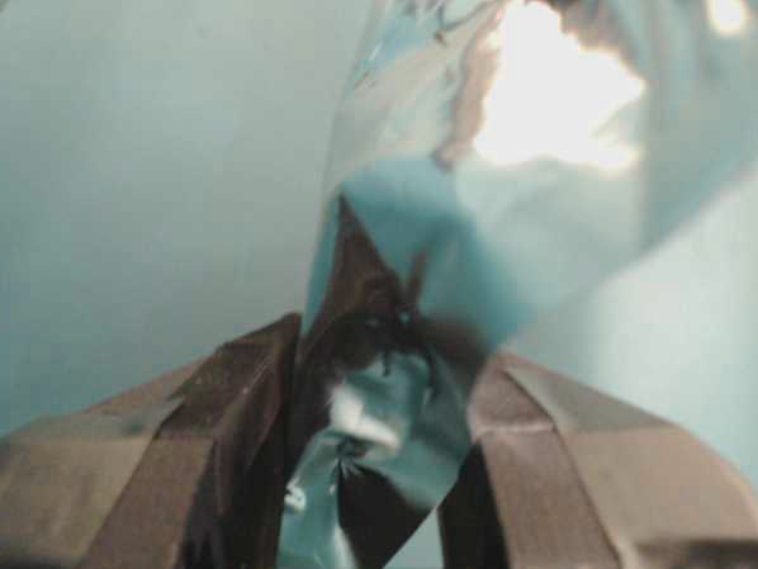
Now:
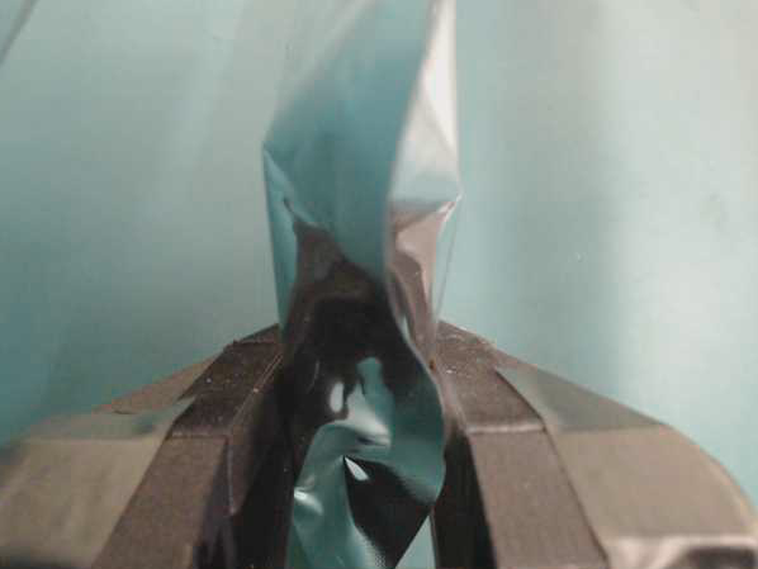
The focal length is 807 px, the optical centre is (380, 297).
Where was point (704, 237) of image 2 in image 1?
[694, 267]
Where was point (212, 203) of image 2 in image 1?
[209, 207]
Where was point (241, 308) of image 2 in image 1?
[234, 313]
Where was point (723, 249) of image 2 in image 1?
[712, 279]
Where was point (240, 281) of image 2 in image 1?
[234, 286]
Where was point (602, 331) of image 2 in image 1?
[592, 354]
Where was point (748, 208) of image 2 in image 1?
[738, 240]
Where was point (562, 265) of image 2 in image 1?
[555, 287]
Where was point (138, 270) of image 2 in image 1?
[132, 270]
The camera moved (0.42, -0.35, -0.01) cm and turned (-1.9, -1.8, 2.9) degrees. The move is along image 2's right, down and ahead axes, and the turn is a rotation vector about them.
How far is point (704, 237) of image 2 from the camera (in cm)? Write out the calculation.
Same point in image 1: (694, 267)
Lens distortion: small
Without the rotation = (694, 267) rotated by (1.9, 1.8, -2.9) degrees = (722, 223)
Disparity in x = 722 − 704 = 18 px
Pixels from centre = 722 − 380 = 342 px
Depth = (focal length × move right − pixels from centre × move ahead) ÷ disparity = (807 × 0.42 − 342 × (-0.01)) ÷ 18 = (338.94 − (-3.42)) ÷ 18 = 342.36 ÷ 18 = 19.0 cm
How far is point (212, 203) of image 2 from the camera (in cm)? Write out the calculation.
Same point in image 1: (209, 207)
Lens distortion: small
Without the rotation = (209, 207) rotated by (1.9, 1.8, -2.9) degrees = (230, 189)
Disparity in x = 230 − 212 = 18 px
Pixels from centre = 230 − 380 = -150 px
Depth = (focal length × move right − pixels from centre × move ahead) ÷ disparity = (807 × 0.42 − (-150) × (-0.01)) ÷ 18 = (338.94 − 1.5) ÷ 18 = 337.44 ÷ 18 = 18.7 cm
